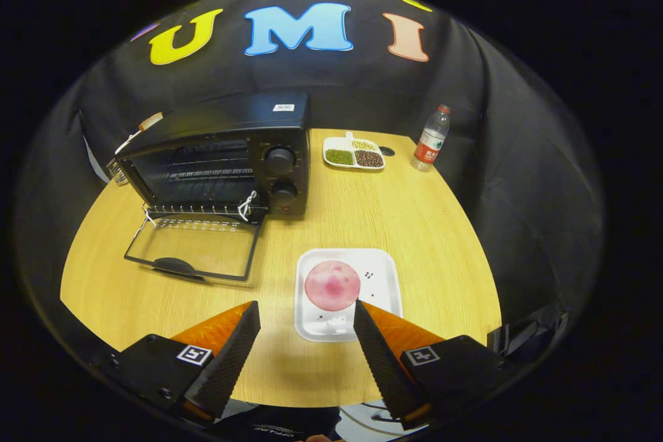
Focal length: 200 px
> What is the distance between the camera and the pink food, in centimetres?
27.9 centimetres
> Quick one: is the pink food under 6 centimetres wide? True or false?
false
